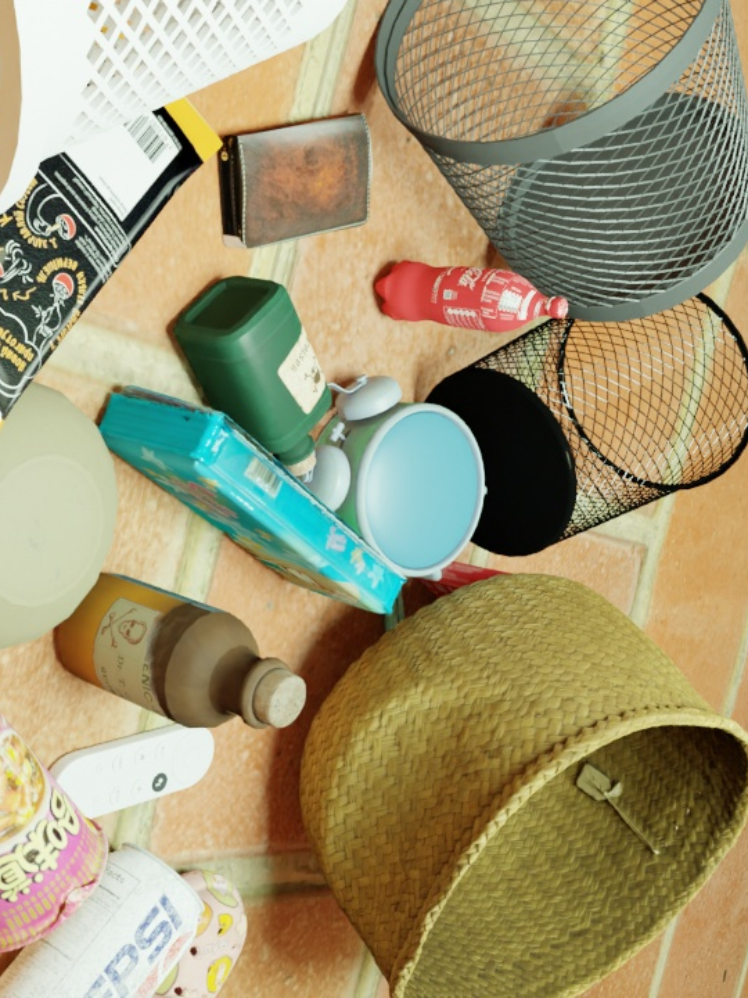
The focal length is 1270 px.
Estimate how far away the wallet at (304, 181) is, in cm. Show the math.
Opposite edges: (220, 180), (371, 180)
Physical size ≈ 9.6 cm
Size in pixels = 371 − 220 = 151 px
Distance = focal length × physical size / size in pixels = 1270 × 9.6 / 151 = 80.7 cm
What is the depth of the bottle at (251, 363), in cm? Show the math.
Opposite edges: (212, 283), (306, 472)
Physical size ≈ 13.2 cm
Size in pixels = √((306 − 212)² + (472 − 283)²) = 211 px
Distance = focal length × physical size / size in pixels = 1270 × 13.2 / 211 = 79.5 cm
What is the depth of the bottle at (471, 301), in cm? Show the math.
Opposite edges: (374, 285), (568, 309)
Physical size ≈ 13.3 cm
Size in pixels = √((568 − 374)² + (309 − 285)²) = 195 px
Distance = focal length × physical size / size in pixels = 1270 × 13.3 / 195 = 86.6 cm
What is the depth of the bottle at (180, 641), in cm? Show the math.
Opposite edges: (73, 611), (301, 712)
Physical size ≈ 14.0 cm
Size in pixels = √((301 − 73)² + (712 − 611)²) = 249 px
Distance = focal length × physical size / size in pixels = 1270 × 14.0 / 249 = 71.4 cm
